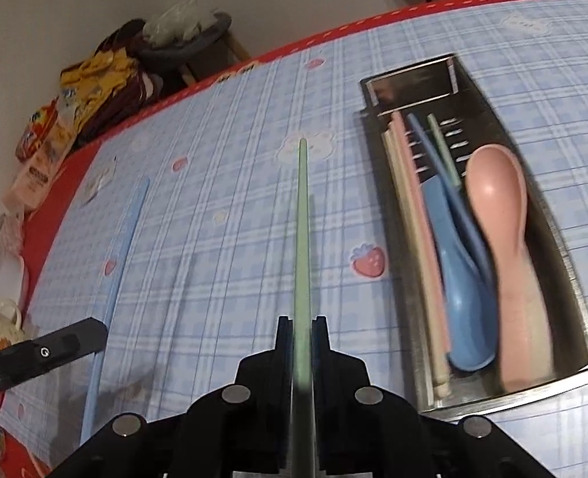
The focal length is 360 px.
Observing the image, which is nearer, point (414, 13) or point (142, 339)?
point (142, 339)

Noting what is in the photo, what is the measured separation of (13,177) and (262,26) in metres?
0.987

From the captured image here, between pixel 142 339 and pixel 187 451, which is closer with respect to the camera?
pixel 187 451

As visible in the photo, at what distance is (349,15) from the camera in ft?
3.553

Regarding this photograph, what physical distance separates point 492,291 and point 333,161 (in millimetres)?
195

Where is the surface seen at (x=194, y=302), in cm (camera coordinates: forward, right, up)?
(30.9, -9.0, -5.8)

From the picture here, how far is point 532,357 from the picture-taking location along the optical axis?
0.467ft

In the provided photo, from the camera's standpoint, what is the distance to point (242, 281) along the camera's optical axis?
29.7cm

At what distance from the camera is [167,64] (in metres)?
0.960

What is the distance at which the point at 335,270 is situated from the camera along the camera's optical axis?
0.860 feet

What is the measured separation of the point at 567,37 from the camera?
26.9 centimetres

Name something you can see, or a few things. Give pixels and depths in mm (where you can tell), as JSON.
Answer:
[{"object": "blue chopstick", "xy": [124, 256]}, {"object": "pink spoon", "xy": [503, 220], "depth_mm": 184}, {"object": "green chopstick", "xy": [302, 220]}, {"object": "blue spoon", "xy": [463, 289], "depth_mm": 197}]

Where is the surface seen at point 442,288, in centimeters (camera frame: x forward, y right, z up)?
(20.2, 9.1, -3.0)

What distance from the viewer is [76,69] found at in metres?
0.902

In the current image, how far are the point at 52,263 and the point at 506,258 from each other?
631 mm

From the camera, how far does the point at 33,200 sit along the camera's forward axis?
0.702 m

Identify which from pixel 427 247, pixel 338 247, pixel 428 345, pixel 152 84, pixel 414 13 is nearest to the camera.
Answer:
pixel 428 345

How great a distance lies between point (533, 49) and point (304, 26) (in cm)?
104.2
